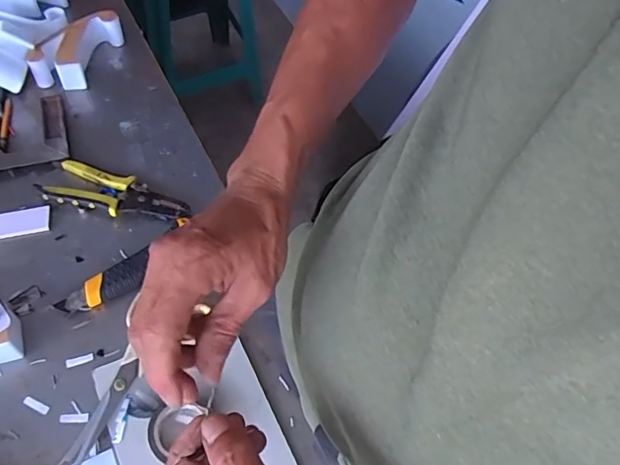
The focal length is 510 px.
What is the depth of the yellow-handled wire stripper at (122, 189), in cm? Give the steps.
Edges: (35, 183), (177, 218)
Real span ≈ 16.6 cm
Span in the image = √((177 − 35)² + (218 − 183)²) = 146 px
Depth = focal length × real span / span in the image = 510 × 16.6 / 146 = 58.0 cm
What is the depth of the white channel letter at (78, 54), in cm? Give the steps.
Edges: (35, 82), (121, 25)
Real span ≈ 14.1 cm
Span in the image = √((121 − 35)² + (82 − 25)²) = 103 px
Depth = focal length × real span / span in the image = 510 × 14.1 / 103 = 69.8 cm
